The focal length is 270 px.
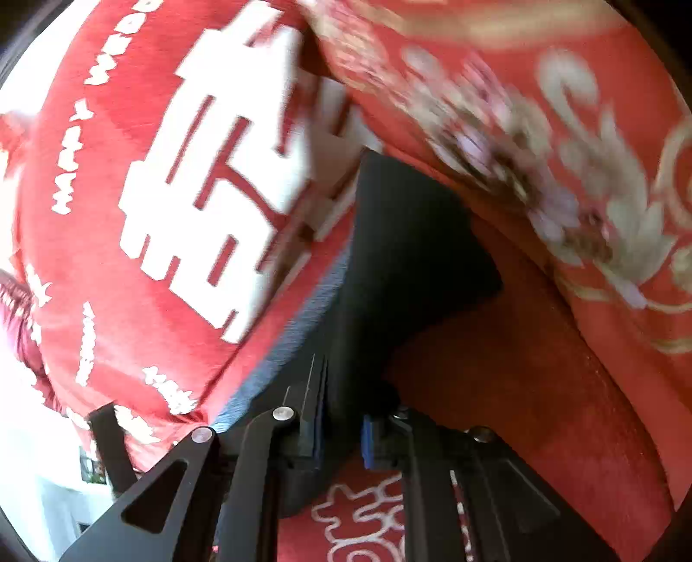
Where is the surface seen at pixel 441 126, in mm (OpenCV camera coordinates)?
(44, -74, 96)

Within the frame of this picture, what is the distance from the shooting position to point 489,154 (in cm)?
7.9

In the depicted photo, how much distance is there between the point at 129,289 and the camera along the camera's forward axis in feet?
1.008

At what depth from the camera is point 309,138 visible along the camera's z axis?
0.753 ft

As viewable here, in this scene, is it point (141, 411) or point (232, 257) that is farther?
point (141, 411)

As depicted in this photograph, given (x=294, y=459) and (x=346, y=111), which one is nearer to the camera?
(x=294, y=459)

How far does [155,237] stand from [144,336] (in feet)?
0.635

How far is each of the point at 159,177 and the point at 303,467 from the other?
1.058ft

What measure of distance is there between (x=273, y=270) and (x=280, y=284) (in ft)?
0.078

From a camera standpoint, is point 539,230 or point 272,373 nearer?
point 539,230

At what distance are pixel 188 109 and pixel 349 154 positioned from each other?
0.193 meters

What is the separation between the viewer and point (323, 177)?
274 mm

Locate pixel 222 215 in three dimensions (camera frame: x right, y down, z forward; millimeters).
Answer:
(-132, -88, 267)

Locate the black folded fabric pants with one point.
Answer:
[389,269]

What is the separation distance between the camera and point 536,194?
0.069 m

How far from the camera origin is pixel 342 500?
0.554ft

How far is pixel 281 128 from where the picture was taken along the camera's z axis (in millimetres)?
216

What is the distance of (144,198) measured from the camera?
0.806 ft
